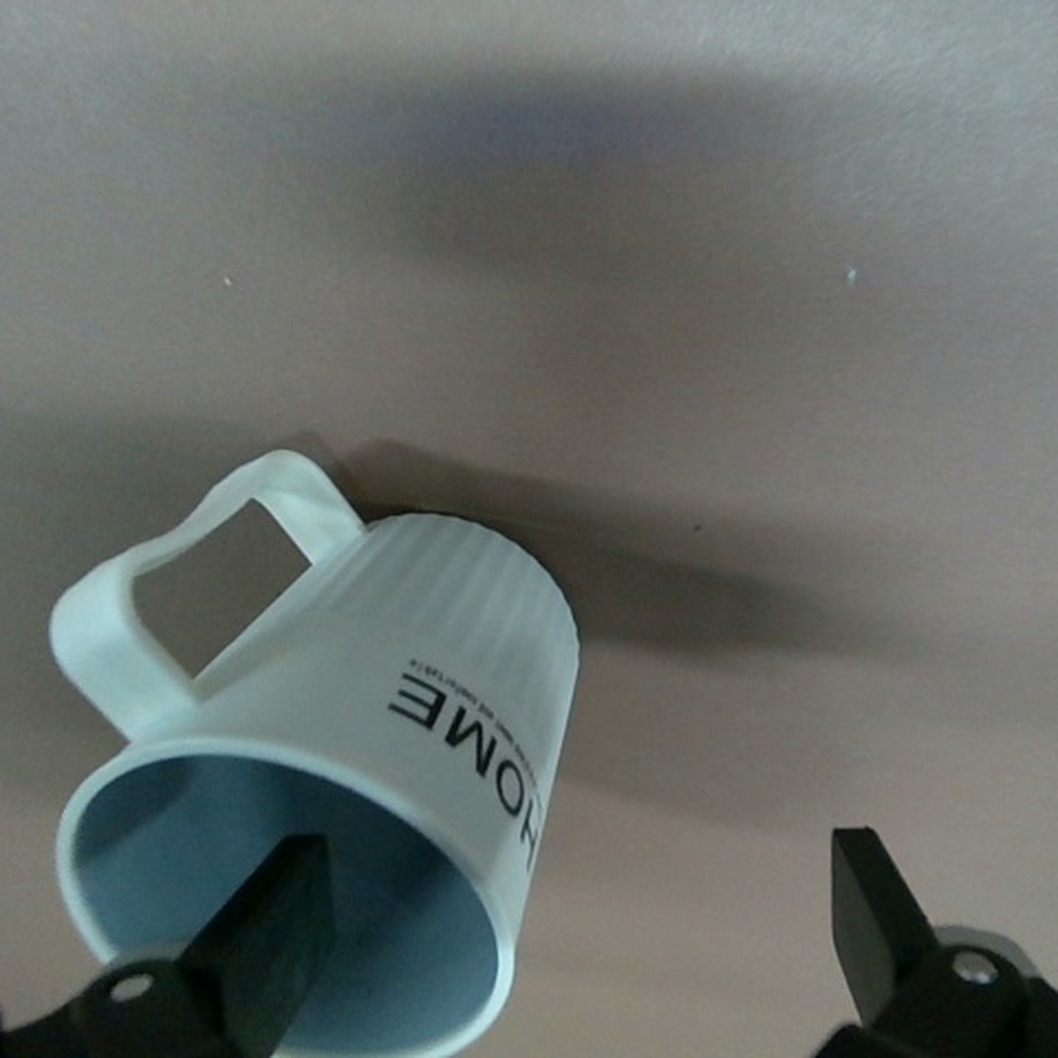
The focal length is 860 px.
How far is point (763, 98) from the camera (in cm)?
17.2
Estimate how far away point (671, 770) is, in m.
0.249
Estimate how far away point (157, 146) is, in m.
0.187
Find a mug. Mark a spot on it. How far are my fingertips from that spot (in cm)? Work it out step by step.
Where the fingertips would meet: pixel (584, 843), depth ≈ 16.4 cm
Mug: pixel (386, 710), depth ≈ 15.6 cm
Forward = object depth - fingertip depth = 15.6 - 16.4 = -0.8 cm
Right of the fingertips ≈ -3.6 cm
Down from the fingertips ≈ -2.7 cm
Distance = sqrt(forward^2 + right^2 + down^2) = sqrt((-0.8)^2 + (-3.6)^2 + (-2.7)^2) = 4.6 cm
